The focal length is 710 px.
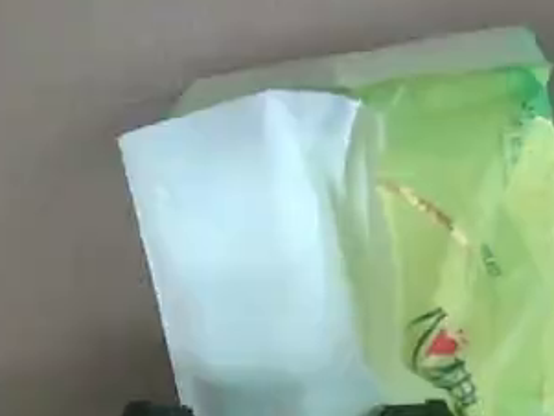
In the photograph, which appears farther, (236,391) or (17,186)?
(17,186)

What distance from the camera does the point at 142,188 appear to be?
6.56 inches

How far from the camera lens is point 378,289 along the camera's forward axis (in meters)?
0.15

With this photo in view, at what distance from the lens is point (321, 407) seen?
0.16 m

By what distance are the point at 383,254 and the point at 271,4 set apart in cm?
9.8

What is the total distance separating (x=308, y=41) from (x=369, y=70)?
0.04 m

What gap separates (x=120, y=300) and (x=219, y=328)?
0.250 feet

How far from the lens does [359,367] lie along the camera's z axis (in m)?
0.15

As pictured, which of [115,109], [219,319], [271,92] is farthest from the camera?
[115,109]

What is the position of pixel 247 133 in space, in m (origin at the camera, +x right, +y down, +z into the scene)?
(-0.006, -0.015, 0.149)

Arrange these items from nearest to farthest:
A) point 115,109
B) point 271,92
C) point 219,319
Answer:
point 271,92
point 219,319
point 115,109

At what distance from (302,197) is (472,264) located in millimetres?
41

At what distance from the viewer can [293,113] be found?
14.7 centimetres

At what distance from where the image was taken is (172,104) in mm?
220

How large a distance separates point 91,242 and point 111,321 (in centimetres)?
2.7

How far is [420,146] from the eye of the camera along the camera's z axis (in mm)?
151

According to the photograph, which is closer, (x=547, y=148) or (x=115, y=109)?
(x=547, y=148)

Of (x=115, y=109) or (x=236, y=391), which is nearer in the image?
(x=236, y=391)

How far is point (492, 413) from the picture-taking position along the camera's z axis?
15.9 centimetres

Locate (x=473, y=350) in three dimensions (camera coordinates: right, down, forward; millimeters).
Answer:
(44, 32, 155)

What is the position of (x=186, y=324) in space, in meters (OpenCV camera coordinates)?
(-0.021, 0.028, 0.173)

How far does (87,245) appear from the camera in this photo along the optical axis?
23.1 centimetres
